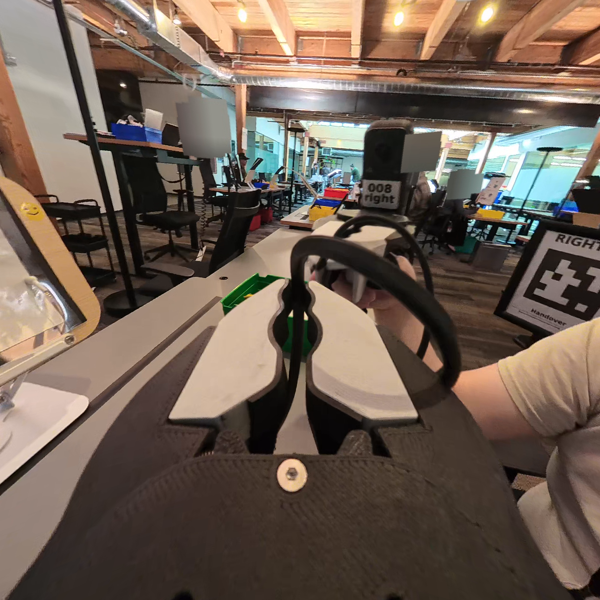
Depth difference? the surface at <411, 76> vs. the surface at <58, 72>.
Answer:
Around 1.04 m, I think.
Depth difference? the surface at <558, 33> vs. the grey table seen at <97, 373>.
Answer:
Around 3.52 m, I think.
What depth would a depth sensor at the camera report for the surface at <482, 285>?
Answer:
3.23 m or so.
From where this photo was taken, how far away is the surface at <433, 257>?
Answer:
4.27 m, roughly.
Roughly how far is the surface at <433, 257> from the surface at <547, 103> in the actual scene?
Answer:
I'd say 3.92 m.
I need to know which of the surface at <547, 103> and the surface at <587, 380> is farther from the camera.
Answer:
The surface at <547, 103> is the more distant one.
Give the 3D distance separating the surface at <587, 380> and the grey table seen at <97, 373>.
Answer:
0.75 m
